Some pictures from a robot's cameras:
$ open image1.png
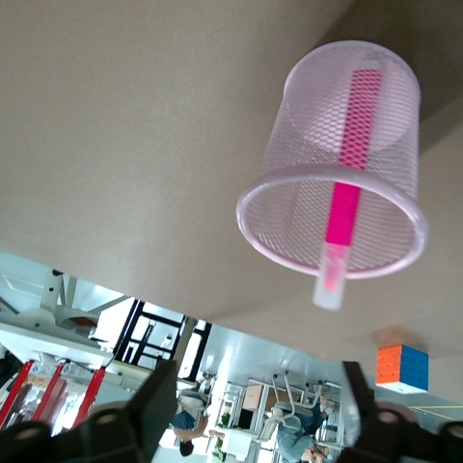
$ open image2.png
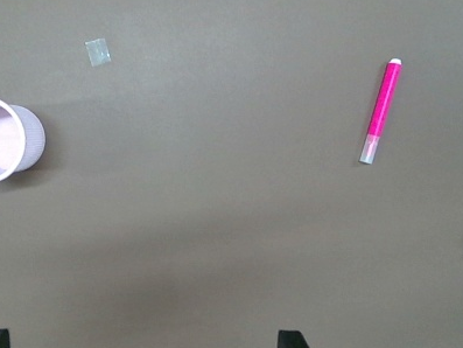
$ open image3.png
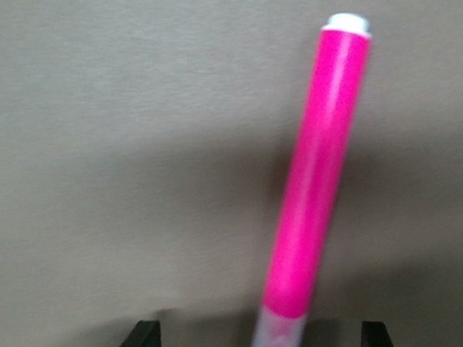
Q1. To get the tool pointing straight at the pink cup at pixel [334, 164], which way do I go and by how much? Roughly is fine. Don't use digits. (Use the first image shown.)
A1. right by three centimetres / up by nine centimetres

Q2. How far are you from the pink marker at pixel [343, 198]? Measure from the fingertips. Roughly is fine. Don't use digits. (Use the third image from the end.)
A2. ten centimetres

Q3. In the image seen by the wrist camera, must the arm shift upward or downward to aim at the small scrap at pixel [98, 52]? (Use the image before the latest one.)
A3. up

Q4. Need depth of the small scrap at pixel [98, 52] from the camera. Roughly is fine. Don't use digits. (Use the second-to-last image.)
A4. fifty-three centimetres

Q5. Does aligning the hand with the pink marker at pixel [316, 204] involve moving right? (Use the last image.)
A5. yep

